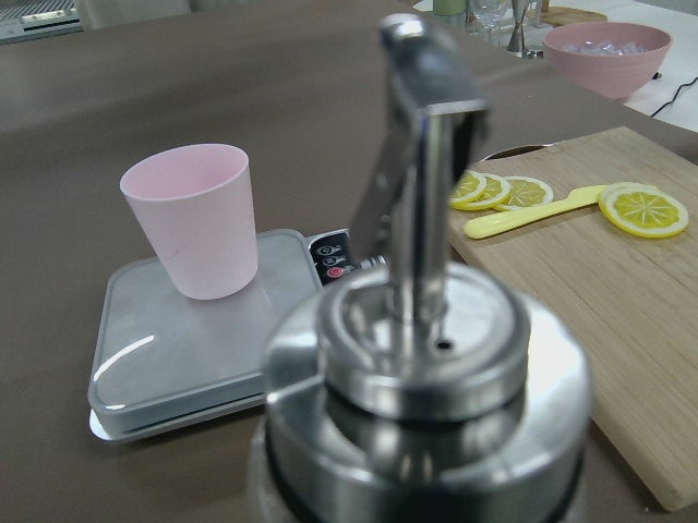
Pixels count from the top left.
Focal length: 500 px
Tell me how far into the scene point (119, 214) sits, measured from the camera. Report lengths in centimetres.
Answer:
Looks like 51.7 centimetres.
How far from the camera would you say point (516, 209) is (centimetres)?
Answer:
About 41.5 centimetres.
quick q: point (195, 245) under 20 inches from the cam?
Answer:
yep
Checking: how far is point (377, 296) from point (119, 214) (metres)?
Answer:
Looks like 0.459 metres.
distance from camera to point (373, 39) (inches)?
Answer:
About 36.4 inches from the camera.
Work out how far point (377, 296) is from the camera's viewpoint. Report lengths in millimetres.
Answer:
About 132 millimetres.
